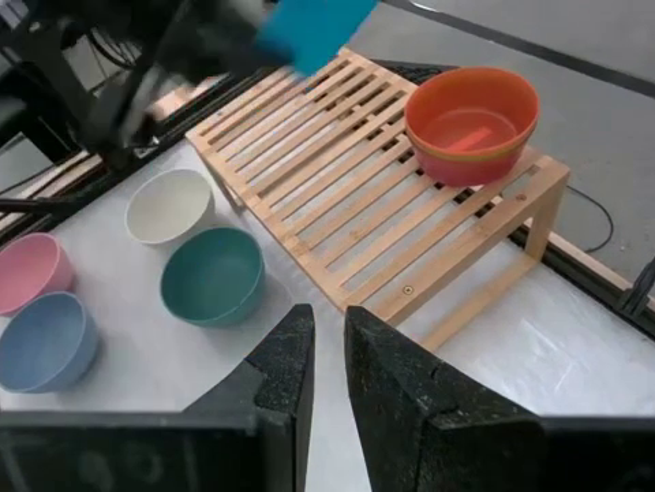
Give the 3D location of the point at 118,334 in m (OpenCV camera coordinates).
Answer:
(-0.336, 0.141, 0.677)

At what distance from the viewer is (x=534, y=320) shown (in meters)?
0.534

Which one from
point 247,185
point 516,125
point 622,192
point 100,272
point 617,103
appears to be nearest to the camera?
point 516,125

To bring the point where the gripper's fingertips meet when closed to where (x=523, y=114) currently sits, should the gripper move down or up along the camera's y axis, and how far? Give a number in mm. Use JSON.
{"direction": "up", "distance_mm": 142}

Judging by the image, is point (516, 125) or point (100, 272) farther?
point (100, 272)

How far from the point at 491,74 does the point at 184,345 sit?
524mm

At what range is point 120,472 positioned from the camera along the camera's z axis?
3.4 centimetres

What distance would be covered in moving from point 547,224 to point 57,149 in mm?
1236

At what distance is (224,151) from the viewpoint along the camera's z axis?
588 mm

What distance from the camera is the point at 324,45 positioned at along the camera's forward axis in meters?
0.280

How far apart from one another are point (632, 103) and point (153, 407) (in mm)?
1987

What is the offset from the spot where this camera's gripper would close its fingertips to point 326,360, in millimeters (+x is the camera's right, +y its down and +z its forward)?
(-3, 129, 465)

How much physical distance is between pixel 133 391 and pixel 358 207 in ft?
1.393

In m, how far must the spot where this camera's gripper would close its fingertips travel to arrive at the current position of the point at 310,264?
0.341

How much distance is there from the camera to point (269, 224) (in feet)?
1.617

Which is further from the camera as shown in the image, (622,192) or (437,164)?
(622,192)

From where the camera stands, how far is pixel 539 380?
499mm

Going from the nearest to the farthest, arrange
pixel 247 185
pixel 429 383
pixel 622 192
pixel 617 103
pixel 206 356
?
pixel 429 383 < pixel 247 185 < pixel 206 356 < pixel 622 192 < pixel 617 103

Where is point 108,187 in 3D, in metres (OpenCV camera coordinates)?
(-0.468, -0.124, 0.901)

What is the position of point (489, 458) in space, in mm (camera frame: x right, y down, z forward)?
(16, 21, 44)

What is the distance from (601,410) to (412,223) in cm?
27.5

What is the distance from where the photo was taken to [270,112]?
2.051 feet

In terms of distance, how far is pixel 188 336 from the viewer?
0.645 metres

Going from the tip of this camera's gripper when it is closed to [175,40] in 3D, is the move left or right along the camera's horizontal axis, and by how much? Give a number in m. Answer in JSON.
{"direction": "left", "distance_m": 0.096}

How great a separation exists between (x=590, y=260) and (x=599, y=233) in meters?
1.096

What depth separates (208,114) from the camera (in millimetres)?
963

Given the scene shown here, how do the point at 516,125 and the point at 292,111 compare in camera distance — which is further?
the point at 292,111
